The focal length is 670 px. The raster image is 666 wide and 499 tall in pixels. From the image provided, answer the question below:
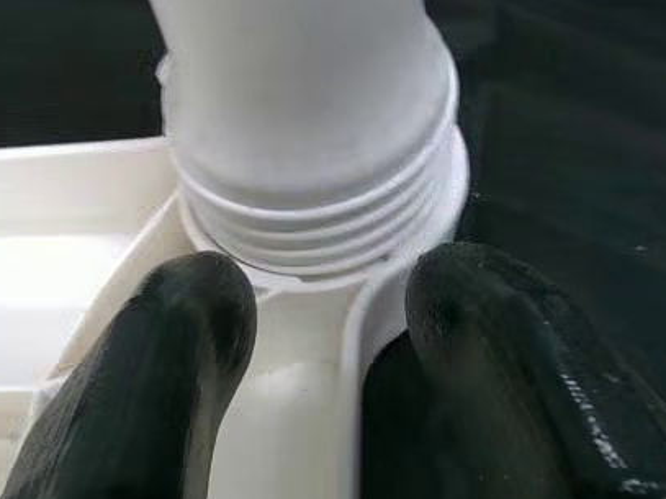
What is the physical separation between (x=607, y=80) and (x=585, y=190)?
0.117ft

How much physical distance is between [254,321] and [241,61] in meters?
0.04

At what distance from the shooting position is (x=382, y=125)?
3.87 inches

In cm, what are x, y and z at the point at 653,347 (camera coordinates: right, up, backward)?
(6.5, -2.0, -14.3)

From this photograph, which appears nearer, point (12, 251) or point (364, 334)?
point (364, 334)

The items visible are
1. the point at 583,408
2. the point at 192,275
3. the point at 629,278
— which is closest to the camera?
the point at 583,408

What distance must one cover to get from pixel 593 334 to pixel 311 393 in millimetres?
71

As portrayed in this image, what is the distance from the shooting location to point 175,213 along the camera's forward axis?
0.429ft

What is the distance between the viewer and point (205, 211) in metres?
0.11

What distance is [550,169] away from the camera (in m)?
0.17

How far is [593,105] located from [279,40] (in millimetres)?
116

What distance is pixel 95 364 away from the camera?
0.223ft

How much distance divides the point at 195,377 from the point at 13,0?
7.91 inches

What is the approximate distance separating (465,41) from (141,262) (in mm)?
113

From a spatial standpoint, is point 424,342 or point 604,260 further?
point 604,260

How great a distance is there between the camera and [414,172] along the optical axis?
105mm

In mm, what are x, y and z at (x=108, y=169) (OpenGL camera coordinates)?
(-53, 19, -154)

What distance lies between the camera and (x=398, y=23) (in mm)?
92

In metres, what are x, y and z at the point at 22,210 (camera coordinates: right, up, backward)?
(-0.079, 0.010, -0.164)

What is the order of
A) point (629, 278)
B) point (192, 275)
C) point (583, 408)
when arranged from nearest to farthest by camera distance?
point (583, 408) → point (192, 275) → point (629, 278)

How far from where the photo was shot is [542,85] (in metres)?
0.18

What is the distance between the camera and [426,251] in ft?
0.36

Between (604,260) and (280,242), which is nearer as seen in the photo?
(280,242)
